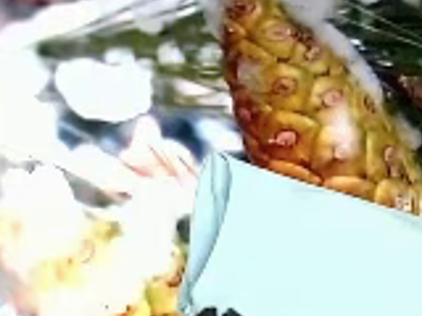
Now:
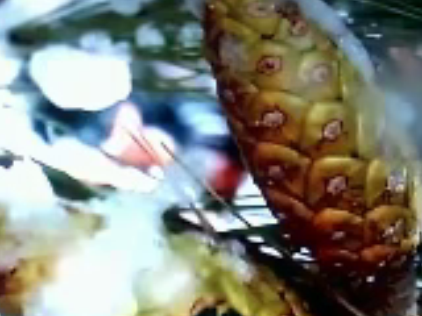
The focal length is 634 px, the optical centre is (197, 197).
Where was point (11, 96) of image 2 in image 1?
[38, 104]
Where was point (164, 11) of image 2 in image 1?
[186, 32]
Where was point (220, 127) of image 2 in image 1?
[234, 143]
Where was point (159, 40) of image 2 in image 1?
[180, 59]
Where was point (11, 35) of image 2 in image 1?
[40, 48]
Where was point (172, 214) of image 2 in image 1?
[185, 224]
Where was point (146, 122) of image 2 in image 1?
[164, 135]
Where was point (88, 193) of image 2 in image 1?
[105, 199]
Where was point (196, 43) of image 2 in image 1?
[215, 63]
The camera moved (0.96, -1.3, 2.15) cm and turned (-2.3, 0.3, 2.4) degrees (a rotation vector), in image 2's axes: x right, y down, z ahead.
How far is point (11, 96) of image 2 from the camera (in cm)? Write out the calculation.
Same point in image 1: (38, 104)
Lens distortion: small
Without the rotation = (38, 104) rotated by (2.3, -0.3, -2.4) degrees = (29, 85)
Shift in x = 29 - 11 = 18 px
Pixels from centre = 29 - 197 = -168 px
Depth = (focal length * move right - pixels from centre * move ahead) / shift = (634 * 0.96 - (-168) * 2.15) / 18 = (608.64 - (-361.2)) / 18 = 969.84 / 18 = 53.9 cm
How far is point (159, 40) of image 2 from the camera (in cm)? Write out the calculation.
Same point in image 1: (180, 59)
Lens distortion: small
Without the rotation = (180, 59) rotated by (2.3, -0.3, -2.4) degrees = (170, 33)
Shift in x = 170 - 159 = 11 px
Pixels from centre = 170 - 197 = -27 px
Depth = (focal length * move right - pixels from centre * move ahead) / shift = (634 * 0.96 - (-27) * 2.15) / 11 = (608.64 - (-58.05)) / 11 = 666.69 / 11 = 60.6 cm
